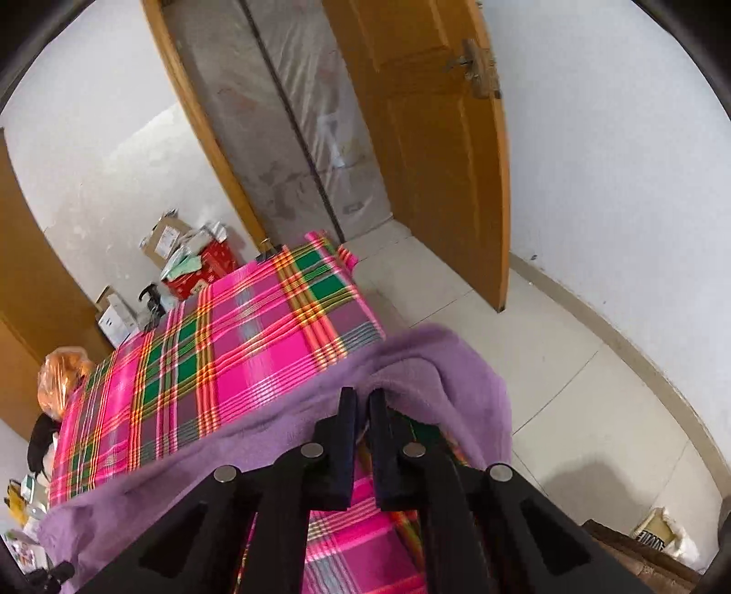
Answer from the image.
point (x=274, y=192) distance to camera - 1.39 m
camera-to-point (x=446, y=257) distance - 1.31 m
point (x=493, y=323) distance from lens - 1.03 m
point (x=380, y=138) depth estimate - 1.27 m
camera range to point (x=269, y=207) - 1.42 m
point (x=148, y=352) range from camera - 0.35 m
